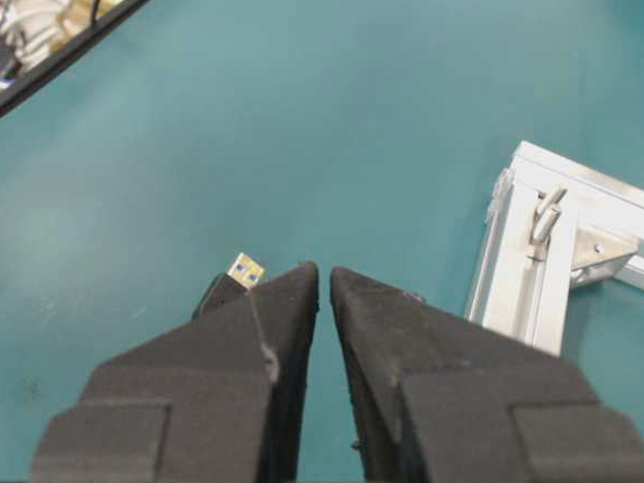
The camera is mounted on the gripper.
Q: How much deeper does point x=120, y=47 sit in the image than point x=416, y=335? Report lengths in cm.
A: 24.7 centimetres.
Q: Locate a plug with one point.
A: x=244, y=271
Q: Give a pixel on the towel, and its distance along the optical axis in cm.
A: This photo doesn't show any towel.
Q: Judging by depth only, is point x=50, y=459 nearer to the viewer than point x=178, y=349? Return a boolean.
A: True
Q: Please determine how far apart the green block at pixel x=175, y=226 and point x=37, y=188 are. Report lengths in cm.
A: I don't see any green block in this image.
